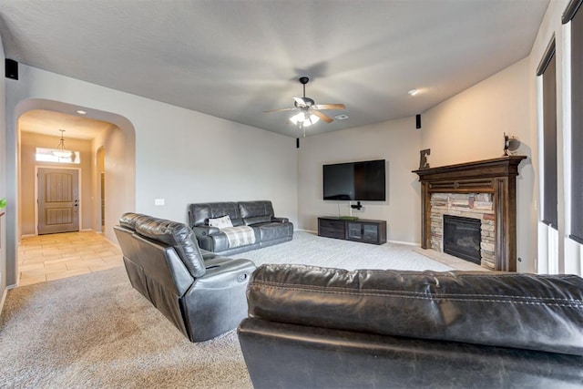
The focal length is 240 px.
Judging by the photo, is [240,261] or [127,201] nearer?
[240,261]

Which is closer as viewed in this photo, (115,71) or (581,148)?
(581,148)

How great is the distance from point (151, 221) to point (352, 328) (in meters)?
1.89

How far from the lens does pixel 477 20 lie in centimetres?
233

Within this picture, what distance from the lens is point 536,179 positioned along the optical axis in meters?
2.86

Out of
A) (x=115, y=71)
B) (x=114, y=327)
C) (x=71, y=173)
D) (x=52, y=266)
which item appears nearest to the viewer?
(x=114, y=327)

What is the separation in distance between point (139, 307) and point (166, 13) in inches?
111

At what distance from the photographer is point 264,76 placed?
334 cm

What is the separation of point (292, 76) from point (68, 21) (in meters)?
2.35

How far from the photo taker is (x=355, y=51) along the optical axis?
278 cm

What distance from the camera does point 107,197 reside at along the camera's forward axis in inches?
222

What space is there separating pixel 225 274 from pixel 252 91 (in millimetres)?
2957

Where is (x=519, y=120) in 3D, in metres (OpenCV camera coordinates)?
(2.91, -0.94, 3.11)

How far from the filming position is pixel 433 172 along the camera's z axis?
4.40 metres

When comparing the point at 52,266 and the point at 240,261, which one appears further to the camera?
the point at 52,266

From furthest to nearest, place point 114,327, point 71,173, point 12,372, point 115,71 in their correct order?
point 71,173 → point 115,71 → point 114,327 → point 12,372

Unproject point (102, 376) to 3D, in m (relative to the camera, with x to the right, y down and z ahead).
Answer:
(-1.21, 1.17, 1.56)

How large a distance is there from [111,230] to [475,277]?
21.5 ft

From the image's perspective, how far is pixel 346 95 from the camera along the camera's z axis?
13.2 feet

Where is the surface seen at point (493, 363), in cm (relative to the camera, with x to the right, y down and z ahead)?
(50, 42, 61)

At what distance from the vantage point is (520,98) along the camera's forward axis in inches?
121

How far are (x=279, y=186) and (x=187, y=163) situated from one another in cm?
265

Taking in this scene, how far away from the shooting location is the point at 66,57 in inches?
114
